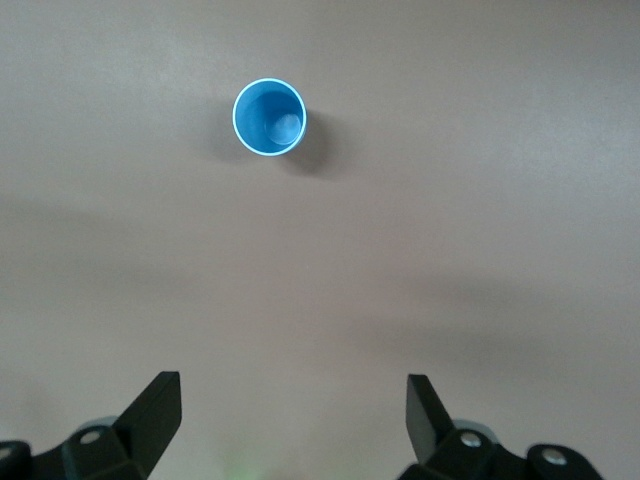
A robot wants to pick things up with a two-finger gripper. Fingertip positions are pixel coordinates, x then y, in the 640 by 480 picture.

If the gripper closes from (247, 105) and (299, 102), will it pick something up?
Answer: No

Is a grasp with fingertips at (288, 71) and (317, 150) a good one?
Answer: No

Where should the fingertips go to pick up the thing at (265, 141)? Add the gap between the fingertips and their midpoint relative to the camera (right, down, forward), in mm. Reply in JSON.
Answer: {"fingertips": [[253, 155], [294, 84]], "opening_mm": 90, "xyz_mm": [-55, -134, 428]}

